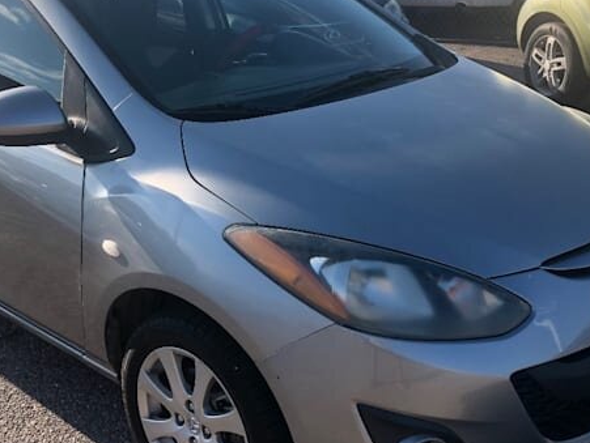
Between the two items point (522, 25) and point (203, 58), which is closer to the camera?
point (203, 58)

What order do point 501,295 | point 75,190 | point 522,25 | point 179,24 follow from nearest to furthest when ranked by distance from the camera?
point 501,295 < point 75,190 < point 179,24 < point 522,25

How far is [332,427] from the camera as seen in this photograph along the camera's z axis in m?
2.21

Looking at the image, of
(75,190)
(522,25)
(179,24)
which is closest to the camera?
(75,190)

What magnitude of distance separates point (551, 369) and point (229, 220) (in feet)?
2.78

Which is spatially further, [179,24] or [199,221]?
[179,24]

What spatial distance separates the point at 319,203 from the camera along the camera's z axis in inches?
91.3

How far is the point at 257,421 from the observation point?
2314 millimetres

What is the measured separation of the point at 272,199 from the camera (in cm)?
233

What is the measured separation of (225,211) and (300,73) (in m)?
0.92

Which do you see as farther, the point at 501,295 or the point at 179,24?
the point at 179,24

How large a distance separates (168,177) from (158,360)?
0.52 m

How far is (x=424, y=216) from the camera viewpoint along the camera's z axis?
231 centimetres

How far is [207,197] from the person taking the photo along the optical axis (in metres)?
2.38

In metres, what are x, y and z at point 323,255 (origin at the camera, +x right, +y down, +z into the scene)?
(0.07, 0.08, 2.22)

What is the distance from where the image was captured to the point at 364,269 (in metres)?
2.19

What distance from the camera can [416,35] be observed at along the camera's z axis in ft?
12.0

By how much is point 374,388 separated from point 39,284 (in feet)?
4.18

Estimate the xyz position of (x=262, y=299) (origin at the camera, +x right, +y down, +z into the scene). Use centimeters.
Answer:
(-8, 19, 222)

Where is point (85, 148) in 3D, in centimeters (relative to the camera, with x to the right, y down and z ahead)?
(-61, -21, 265)

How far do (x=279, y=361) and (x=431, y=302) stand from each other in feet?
1.27

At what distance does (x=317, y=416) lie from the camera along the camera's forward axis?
2.22m

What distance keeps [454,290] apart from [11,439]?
1678 mm
